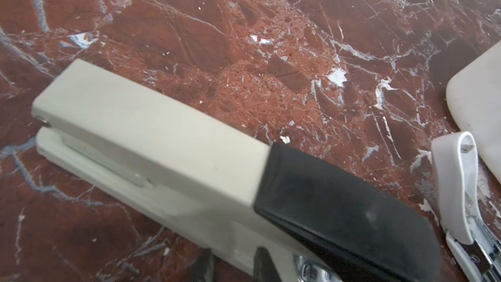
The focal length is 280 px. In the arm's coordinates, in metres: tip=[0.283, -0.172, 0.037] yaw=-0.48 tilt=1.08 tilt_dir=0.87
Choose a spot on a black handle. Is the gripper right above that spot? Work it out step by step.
Black handle: at (348, 219)
Going straight down, the gripper lands at: (203, 273)
Offset right in the picture: about 0.029 m
Offset up in the picture: about 0.012 m
Picture right, in the arm's axes = (cos(yaw), sin(yaw)) = (cos(-0.48), sin(-0.48)) = (0.887, -0.462)
Picture up, in the arm's axes = (-sin(yaw), cos(yaw)) = (0.462, 0.887)
Move = offset right * picture right + offset up * picture up = 0.029 * (0.887, -0.462) + 0.012 * (0.462, 0.887) = (0.031, -0.003) m
Goal = tip + move = (0.283, -0.172) + (0.031, -0.003) = (0.314, -0.175) m
Distance to move = sqrt(0.031^2 + (-0.003)^2) = 0.031 m
Lined up (within 0.02 m)? 0.031 >= 0.02, so no
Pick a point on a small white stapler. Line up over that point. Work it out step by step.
Small white stapler: at (461, 202)
Going straight down, the gripper lands at: (203, 273)
Offset right in the picture: about 0.143 m
Offset up in the picture: about 0.034 m
Picture right, in the arm's axes = (cos(yaw), sin(yaw)) = (cos(-0.48), sin(-0.48)) = (0.887, -0.462)
Picture up, in the arm's axes = (-sin(yaw), cos(yaw)) = (0.462, 0.887)
Move = offset right * picture right + offset up * picture up = 0.143 * (0.887, -0.462) + 0.034 * (0.462, 0.887) = (0.143, -0.036) m
Goal = tip + move = (0.283, -0.172) + (0.143, -0.036) = (0.426, -0.208) m
Distance to move = sqrt(0.143^2 + (-0.036)^2) = 0.147 m
Lined up already (within 0.02 m)? 0.147 >= 0.02, so no
